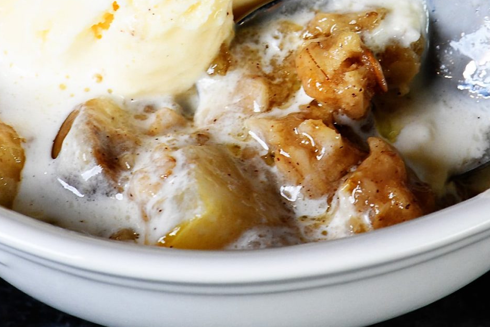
How much distance separates the camera from the cooked apple chunk located at <220, 201>?
250 mm
Tell me whether the spot at pixel <234, 315> is closer to the camera than the spot at pixel <56, 61>.
yes
Determine the distance from the cooked apple chunk located at <220, 201> to the spot at pixel <56, 61>.
49 mm
how far the spot at pixel <234, 315> from the spot at pixel <255, 183>
29 mm
